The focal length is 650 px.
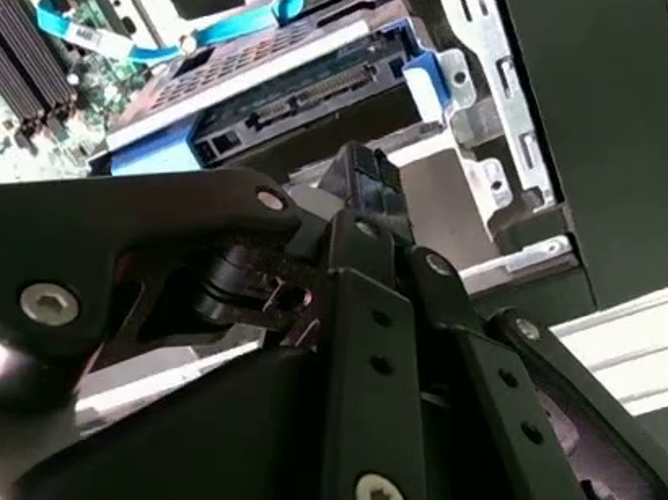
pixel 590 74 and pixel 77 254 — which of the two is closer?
pixel 77 254

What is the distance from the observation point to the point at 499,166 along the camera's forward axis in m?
0.191

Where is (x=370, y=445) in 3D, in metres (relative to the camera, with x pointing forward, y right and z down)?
(0.072, 0.004, 0.022)

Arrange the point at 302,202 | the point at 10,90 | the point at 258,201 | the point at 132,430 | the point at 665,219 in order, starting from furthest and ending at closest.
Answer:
the point at 10,90 > the point at 665,219 > the point at 302,202 > the point at 258,201 > the point at 132,430

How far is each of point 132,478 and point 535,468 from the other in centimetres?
4.9

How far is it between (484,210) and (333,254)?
10.4 cm

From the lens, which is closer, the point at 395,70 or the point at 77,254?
the point at 77,254

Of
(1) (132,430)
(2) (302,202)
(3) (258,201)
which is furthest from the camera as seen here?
(2) (302,202)

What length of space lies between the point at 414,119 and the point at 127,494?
0.486 ft

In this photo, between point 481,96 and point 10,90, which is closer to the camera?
point 481,96

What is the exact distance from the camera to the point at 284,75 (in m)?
0.190

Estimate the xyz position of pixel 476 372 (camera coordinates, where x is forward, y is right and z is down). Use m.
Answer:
(0.095, 0.021, 0.018)

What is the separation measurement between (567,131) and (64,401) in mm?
142

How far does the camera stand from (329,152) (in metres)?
0.194

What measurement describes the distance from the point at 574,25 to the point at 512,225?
0.060 meters

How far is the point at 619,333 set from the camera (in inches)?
16.91

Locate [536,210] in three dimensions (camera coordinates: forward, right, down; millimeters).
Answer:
(190, 59, -11)

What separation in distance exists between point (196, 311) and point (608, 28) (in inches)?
4.68

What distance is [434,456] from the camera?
88 millimetres

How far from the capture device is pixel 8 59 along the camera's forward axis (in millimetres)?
310

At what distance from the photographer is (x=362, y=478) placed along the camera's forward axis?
0.068m

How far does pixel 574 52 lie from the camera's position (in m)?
0.159

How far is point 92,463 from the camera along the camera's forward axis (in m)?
0.062
